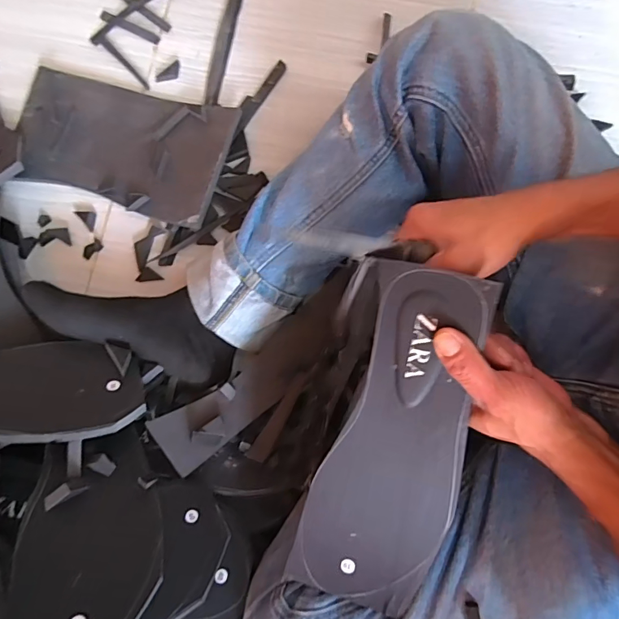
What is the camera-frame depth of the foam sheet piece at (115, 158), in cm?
53.1
